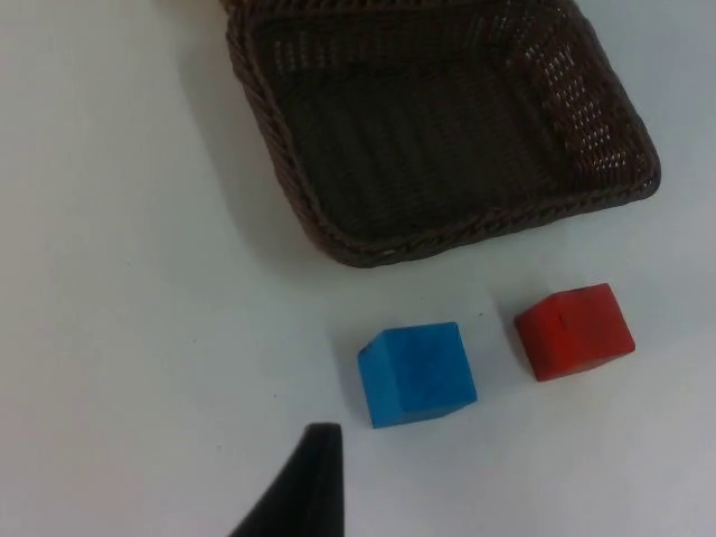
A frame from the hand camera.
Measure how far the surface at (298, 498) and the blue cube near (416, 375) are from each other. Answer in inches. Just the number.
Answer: 12.0
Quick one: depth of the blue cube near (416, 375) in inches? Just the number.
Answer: 15.3
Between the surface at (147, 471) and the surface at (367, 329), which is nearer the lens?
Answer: surface at (147, 471)
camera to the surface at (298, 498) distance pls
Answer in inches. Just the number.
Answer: 3.4
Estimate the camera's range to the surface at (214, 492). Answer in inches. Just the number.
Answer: 14.7
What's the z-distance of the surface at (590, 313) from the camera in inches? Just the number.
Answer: 17.7
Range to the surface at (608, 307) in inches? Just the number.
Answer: 17.9
